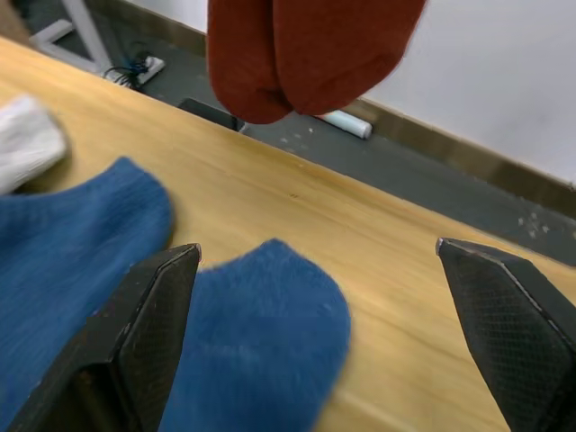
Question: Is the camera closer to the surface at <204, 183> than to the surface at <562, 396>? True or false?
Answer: False

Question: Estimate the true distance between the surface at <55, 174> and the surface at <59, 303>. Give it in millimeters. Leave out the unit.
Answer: 87

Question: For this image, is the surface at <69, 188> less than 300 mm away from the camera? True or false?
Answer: True

